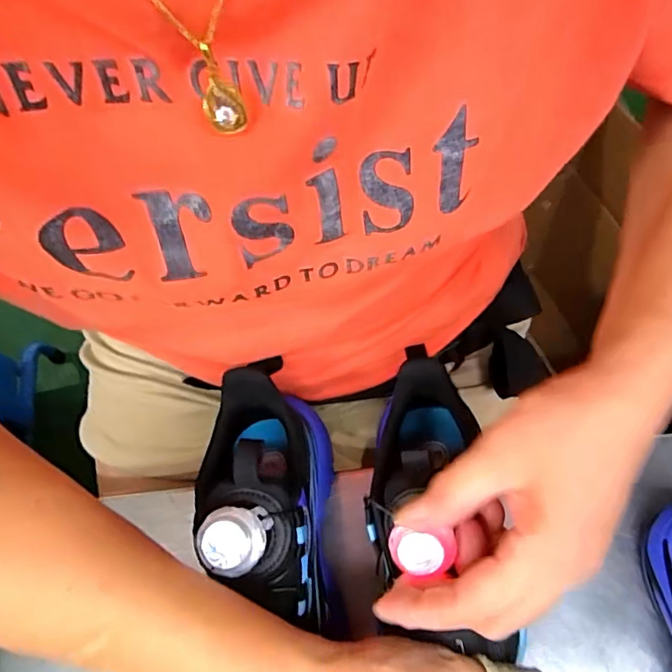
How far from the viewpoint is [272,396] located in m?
0.291

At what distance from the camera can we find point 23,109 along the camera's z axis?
0.160m

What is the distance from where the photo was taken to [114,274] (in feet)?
0.641

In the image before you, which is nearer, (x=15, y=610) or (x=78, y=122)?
(x=78, y=122)

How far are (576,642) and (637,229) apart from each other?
242 mm

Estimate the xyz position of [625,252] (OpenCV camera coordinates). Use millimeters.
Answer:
(142, -40, 237)

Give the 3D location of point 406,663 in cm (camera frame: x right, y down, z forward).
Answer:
(3.2, 14.7, 20.9)

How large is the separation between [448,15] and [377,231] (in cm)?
7.3

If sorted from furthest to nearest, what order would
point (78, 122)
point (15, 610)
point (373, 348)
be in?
1. point (373, 348)
2. point (15, 610)
3. point (78, 122)

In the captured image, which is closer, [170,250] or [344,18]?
[344,18]

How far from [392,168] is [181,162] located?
0.068 meters

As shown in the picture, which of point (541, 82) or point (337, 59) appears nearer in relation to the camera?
point (337, 59)

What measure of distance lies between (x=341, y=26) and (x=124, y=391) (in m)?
0.350

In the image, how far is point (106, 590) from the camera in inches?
7.84

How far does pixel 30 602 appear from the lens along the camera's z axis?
0.194 m

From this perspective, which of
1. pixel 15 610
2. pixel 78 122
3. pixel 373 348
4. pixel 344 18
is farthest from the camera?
pixel 373 348

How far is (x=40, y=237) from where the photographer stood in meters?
0.178

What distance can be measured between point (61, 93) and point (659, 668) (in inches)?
15.21

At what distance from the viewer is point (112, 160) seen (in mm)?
172

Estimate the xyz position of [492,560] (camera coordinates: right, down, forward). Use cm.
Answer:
(5.9, 8.5, 17.6)

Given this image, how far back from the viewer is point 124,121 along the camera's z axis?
0.551ft

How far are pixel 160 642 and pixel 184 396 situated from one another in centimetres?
23.9

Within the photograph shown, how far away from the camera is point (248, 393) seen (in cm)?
29.1
